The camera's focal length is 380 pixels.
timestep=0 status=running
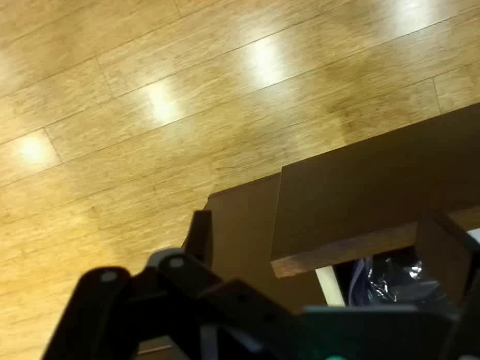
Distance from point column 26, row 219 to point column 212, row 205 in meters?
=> That's roughly 0.77 meters.
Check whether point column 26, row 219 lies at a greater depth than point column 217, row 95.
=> yes
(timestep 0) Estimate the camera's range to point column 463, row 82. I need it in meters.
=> I'd estimate 1.13 meters.
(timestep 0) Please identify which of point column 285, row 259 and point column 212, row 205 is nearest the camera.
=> Point column 285, row 259 sits closer.
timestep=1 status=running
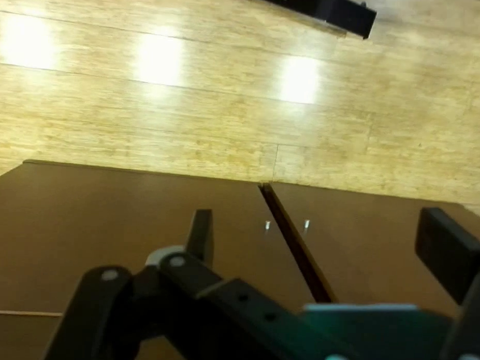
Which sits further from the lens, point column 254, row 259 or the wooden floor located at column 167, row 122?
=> The farther one is the wooden floor located at column 167, row 122.
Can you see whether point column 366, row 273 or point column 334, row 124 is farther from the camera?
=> Point column 334, row 124 is deeper.
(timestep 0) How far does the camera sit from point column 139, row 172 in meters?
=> That's 1.33 meters.
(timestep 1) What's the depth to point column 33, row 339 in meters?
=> Depth: 0.47 meters.
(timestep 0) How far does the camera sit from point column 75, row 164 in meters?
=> 1.34 meters, roughly.
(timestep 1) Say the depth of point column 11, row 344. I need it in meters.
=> I'd estimate 0.46 meters.
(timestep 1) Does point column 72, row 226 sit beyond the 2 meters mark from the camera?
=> no
